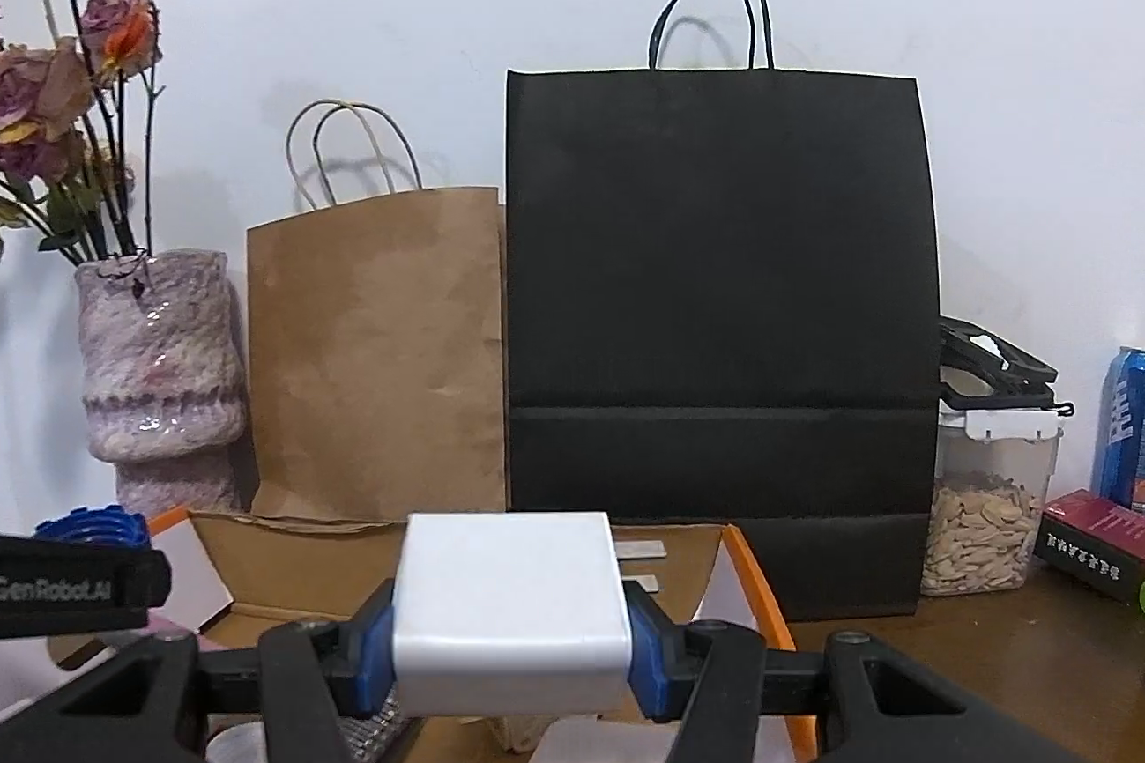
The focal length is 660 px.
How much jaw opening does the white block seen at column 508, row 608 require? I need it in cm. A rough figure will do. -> Around 4 centimeters
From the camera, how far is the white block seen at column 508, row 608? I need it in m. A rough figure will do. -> Around 0.12 meters
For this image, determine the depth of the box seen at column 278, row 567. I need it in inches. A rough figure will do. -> Around 15 inches
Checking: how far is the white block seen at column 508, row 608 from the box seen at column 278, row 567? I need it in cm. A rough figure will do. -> Around 29 centimeters
